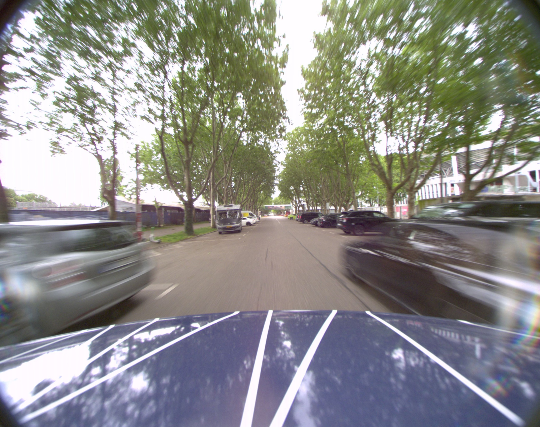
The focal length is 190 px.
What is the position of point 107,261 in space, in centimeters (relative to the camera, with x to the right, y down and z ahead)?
(-239, 67, 277)

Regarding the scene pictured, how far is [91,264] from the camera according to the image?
258 cm

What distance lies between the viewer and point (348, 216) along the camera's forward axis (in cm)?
1332

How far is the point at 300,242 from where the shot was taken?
1105cm

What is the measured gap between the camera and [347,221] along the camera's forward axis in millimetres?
13208

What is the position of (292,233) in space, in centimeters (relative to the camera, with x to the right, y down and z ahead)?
(179, 150, 1567)

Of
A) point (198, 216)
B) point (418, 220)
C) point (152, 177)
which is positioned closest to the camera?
point (418, 220)

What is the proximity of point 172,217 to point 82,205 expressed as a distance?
76817 mm

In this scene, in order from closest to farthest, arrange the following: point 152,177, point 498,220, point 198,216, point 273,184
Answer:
1. point 498,220
2. point 152,177
3. point 198,216
4. point 273,184

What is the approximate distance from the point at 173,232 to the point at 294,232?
12.1 m

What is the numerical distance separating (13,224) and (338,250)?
57.5 ft

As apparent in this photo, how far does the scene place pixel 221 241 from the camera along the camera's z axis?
507 inches

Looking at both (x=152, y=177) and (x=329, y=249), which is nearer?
(x=329, y=249)

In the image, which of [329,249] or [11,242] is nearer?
[11,242]

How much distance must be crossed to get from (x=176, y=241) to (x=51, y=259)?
12.4m

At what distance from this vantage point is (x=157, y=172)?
27531mm

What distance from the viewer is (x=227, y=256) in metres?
8.04

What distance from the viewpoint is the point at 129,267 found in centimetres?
316

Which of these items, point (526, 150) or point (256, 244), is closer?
point (256, 244)

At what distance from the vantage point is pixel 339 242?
10976 millimetres

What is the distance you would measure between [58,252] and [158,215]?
2467 cm

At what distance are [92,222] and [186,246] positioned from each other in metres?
11.4

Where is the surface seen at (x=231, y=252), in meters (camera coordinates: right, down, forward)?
(-1.84, 1.71, 8.83)
